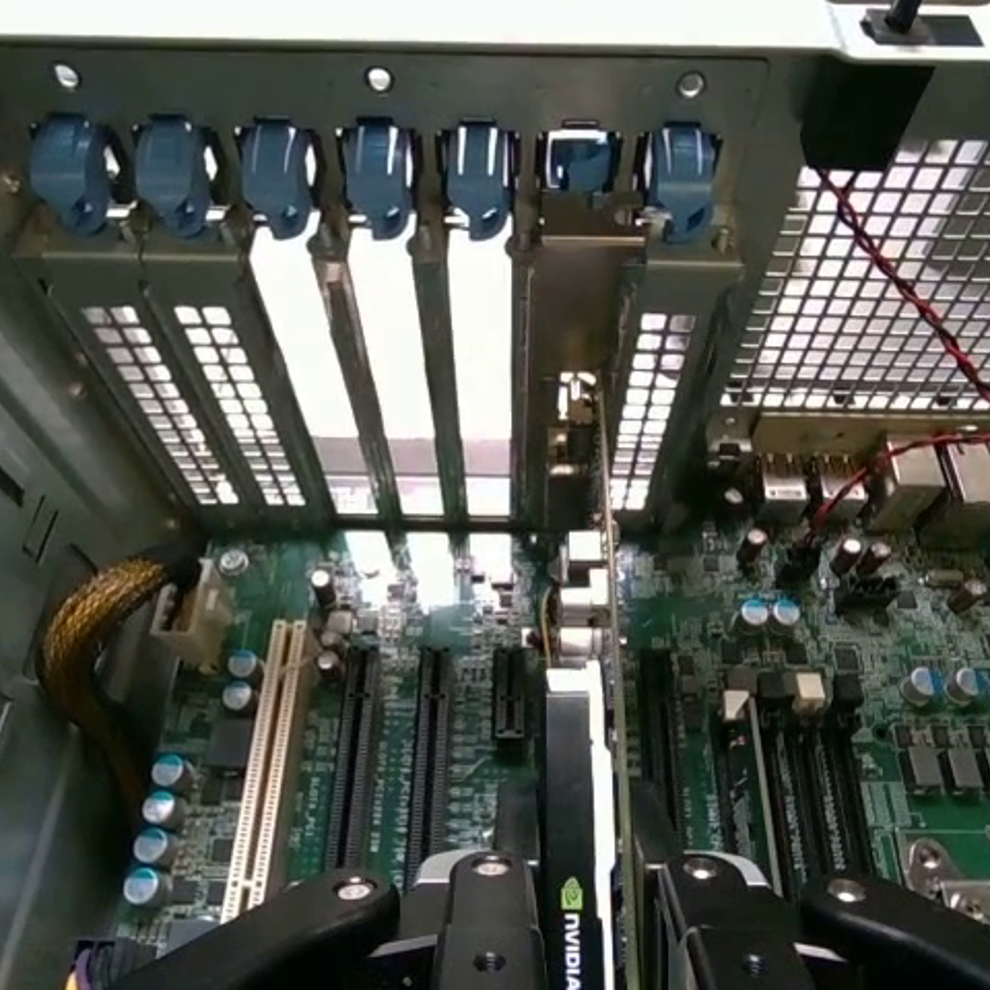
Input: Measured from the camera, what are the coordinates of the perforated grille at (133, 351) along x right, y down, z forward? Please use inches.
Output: (-3.5, -1.4, 7.4)
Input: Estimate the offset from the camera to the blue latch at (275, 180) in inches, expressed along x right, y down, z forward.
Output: (-1.9, -2.5, 6.2)
